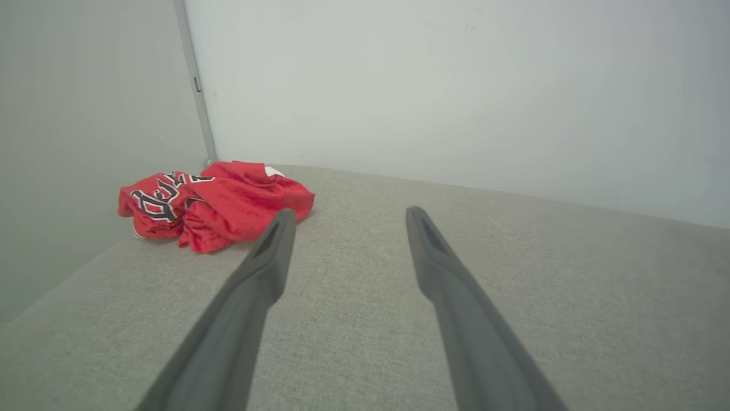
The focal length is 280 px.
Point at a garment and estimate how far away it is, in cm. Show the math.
Pixel: (214, 209)
Endpoints: (133, 222), (307, 189)
Apparent size = √((307 - 133)² + (222 - 189)²) = 177 px
Physical size ≈ 19.8 cm
Distance from the camera = focal length × physical size / apparent size = 280 × 19.8 / 177 = 31.3 cm
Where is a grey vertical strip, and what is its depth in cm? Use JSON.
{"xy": [196, 83], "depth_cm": 71.4}
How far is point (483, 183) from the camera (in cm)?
67.1
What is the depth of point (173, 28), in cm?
62.1
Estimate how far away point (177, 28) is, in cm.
63.1
